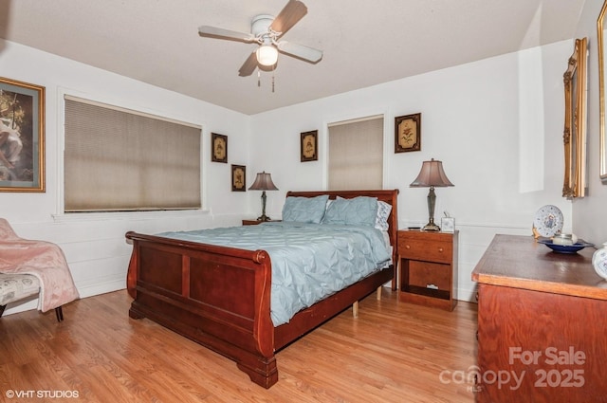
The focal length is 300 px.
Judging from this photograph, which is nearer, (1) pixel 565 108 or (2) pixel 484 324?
(2) pixel 484 324

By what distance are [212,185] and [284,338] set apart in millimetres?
3306

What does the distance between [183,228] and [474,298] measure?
376cm

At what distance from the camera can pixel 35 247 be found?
264 cm

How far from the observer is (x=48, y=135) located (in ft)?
10.3

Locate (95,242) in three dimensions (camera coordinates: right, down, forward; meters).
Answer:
(-2.38, 0.47, 3.47)

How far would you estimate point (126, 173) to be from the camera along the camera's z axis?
12.4 ft

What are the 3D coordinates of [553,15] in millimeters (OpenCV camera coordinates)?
(2005, -1491, 2441)

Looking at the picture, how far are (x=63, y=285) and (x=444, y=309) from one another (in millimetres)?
3479

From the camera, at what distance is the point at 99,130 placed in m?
3.53

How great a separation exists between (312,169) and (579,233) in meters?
3.12

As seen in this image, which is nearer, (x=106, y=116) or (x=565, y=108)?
(x=565, y=108)

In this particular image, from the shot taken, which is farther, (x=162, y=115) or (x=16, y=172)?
(x=162, y=115)

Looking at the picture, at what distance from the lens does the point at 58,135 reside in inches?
126

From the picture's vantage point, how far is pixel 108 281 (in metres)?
3.58

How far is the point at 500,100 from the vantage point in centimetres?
317

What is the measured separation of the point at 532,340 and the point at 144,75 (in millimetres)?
4256

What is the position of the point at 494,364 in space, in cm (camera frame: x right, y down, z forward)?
(69, 59, 110)

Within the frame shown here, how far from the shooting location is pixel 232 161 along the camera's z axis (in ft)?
16.8

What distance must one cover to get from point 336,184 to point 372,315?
200 cm

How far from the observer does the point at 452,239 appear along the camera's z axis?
3.02 metres

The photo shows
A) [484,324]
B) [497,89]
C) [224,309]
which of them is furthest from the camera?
[497,89]

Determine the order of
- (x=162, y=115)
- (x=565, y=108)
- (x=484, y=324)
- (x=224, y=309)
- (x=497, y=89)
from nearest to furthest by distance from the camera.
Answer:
1. (x=484, y=324)
2. (x=224, y=309)
3. (x=565, y=108)
4. (x=497, y=89)
5. (x=162, y=115)
